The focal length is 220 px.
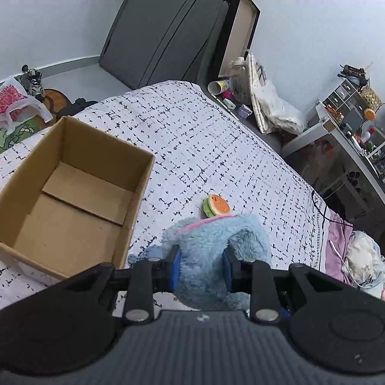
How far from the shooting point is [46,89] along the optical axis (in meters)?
0.968

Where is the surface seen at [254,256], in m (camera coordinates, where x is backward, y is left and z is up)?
(-0.147, -0.044, -0.045)

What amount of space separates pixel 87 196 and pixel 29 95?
2.927ft

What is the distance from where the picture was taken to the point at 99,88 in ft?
3.984

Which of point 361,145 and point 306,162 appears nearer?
point 361,145

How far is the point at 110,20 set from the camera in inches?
43.19

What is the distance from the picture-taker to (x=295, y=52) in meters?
0.850

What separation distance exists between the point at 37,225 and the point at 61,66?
4.397 feet

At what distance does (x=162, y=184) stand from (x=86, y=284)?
0.324 metres

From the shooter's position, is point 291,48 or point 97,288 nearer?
point 97,288

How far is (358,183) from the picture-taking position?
2.964 feet

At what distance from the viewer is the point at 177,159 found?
0.452 meters

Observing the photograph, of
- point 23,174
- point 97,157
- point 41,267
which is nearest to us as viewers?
point 41,267

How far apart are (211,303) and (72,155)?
295 millimetres

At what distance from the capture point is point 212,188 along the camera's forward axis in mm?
455

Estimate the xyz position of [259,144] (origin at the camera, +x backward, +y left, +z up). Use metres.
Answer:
(-0.676, -0.215, 0.154)

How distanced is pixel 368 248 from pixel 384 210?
66.3 centimetres

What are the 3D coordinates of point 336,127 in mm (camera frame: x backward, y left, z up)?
(-591, -464, 217)

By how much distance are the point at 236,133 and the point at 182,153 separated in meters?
0.255

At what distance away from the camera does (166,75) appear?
48.56 inches

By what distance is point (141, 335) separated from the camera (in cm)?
5.0

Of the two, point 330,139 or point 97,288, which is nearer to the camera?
point 97,288

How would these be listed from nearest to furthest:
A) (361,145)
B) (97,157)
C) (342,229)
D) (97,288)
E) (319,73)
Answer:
(97,288) → (97,157) → (342,229) → (361,145) → (319,73)
